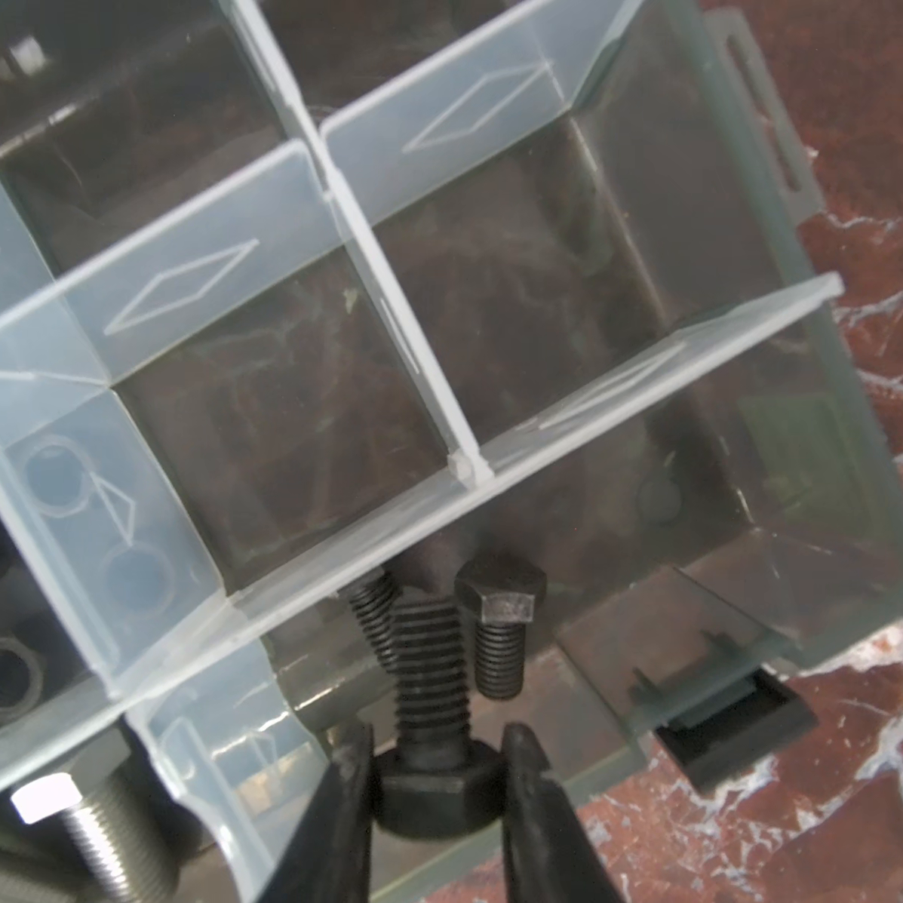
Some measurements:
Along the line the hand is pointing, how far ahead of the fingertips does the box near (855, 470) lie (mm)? 35 mm
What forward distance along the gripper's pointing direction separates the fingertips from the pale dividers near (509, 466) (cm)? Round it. 2 cm
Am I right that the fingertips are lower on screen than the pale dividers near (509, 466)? yes
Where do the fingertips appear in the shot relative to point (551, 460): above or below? below
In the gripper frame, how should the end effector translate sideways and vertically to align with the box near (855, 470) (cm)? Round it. right by 9 cm / up by 4 cm
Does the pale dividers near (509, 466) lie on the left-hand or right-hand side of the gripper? right
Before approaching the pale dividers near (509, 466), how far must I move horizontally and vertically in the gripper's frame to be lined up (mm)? right by 15 mm / up by 44 mm
